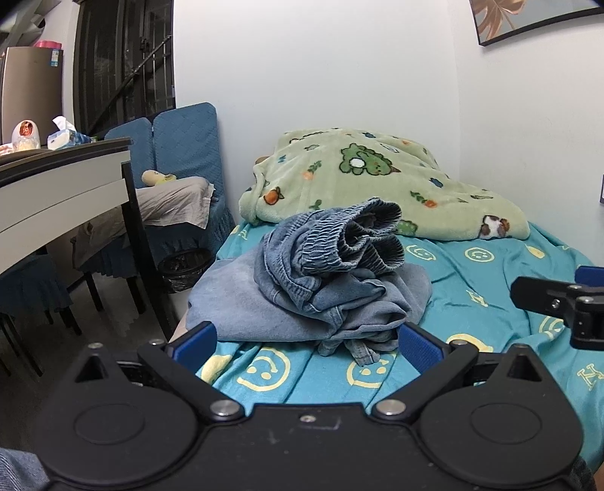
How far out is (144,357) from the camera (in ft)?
0.253

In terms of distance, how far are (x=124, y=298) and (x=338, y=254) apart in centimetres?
139.3

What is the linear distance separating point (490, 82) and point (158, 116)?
60.69 inches

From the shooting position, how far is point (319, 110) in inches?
47.12

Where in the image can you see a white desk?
(57, 196)

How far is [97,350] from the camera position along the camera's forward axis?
0.073m

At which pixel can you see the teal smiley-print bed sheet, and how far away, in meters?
(483, 302), 0.441 meters

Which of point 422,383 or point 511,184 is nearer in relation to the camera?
point 422,383

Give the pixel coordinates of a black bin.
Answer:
(185, 264)

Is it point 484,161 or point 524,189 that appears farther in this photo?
point 484,161

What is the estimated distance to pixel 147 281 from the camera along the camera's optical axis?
31.90 inches

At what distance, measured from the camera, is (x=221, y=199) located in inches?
48.25

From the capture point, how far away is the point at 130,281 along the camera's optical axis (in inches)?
41.41

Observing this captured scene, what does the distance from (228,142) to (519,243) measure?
50.18 inches

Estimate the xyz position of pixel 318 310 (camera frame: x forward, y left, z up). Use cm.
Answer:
(29.7, -0.9, -5.5)

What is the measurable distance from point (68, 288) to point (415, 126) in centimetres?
218.1

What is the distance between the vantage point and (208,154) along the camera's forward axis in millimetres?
1196

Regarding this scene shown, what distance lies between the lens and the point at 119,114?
1.233 metres

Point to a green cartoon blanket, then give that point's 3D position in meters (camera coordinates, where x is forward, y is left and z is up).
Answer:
[378,189], at (0.764, -0.195, 0.196)

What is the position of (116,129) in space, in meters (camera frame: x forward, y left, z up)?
(1.101, 1.013, 0.680)
